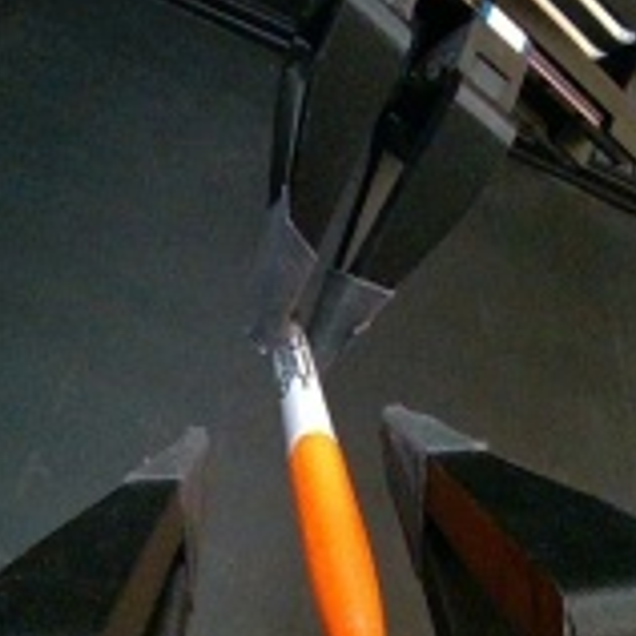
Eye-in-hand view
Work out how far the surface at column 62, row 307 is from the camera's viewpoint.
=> In this image, the depth of the surface at column 62, row 307 is roughly 37.4 cm.
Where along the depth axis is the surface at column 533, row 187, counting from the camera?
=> From the lens, the surface at column 533, row 187 is about 61.7 cm away.
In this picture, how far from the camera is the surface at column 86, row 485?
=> From the viewpoint of this photo, the surface at column 86, row 485 is 31.9 cm away.
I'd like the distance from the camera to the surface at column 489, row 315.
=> Measured from the camera, the surface at column 489, row 315 is 49.2 cm away.
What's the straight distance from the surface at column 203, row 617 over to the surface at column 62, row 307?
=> The distance separating the surface at column 203, row 617 and the surface at column 62, row 307 is roughly 16.7 cm.
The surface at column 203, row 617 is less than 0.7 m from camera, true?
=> Yes
